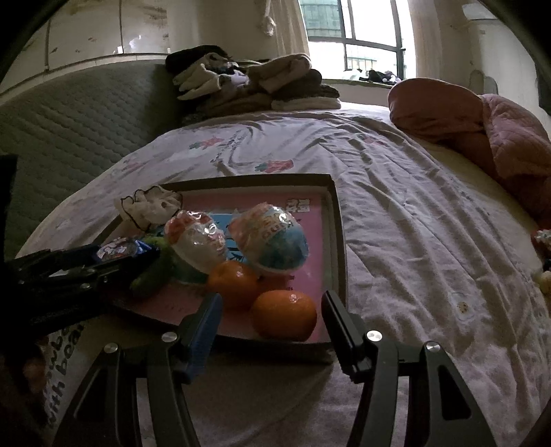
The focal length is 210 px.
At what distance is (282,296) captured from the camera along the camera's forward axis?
0.378 feet

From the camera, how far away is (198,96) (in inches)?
39.46

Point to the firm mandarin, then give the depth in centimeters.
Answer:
[284, 318], 10.8 centimeters

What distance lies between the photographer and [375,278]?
16.7 cm

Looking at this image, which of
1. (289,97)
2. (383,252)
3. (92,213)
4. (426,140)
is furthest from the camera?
(289,97)

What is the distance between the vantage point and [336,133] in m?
0.490

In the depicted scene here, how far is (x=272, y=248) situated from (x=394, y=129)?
0.556 m

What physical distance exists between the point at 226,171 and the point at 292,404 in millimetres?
384

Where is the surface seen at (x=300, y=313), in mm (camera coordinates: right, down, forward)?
(15, 39, 109)

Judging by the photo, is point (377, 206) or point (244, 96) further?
point (244, 96)

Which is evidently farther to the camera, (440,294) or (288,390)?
(440,294)

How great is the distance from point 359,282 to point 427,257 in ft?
0.264

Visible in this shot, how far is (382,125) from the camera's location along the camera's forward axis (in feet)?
1.643

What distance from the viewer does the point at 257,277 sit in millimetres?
160

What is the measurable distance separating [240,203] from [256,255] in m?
0.144

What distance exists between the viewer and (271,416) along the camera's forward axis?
3.78 inches

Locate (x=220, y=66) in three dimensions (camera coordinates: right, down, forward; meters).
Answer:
(-0.343, -1.126, 0.989)

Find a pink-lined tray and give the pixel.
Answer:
(336, 248)

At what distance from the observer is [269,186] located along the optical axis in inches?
11.47
